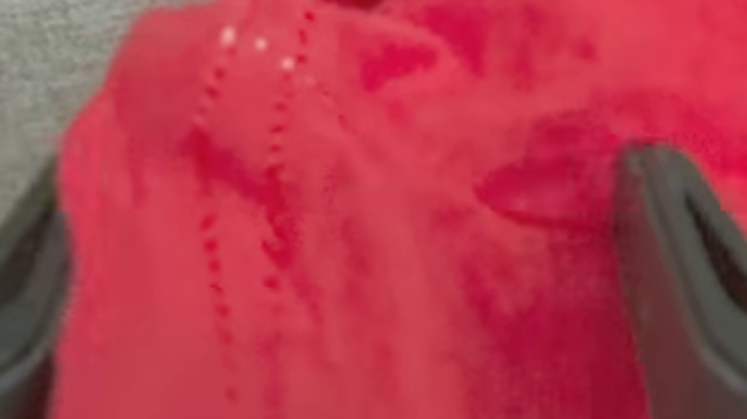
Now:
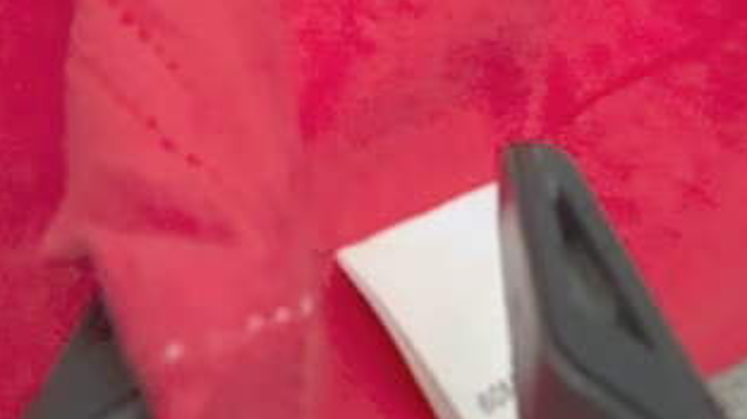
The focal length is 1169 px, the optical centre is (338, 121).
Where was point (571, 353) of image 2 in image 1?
on the gripper
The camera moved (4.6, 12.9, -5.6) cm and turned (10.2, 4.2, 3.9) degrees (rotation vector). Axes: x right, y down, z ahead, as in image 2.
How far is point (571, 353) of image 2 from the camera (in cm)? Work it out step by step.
Match in image 1: it moves with the camera, so can't triangulate
Depth ≈ 8.4 cm
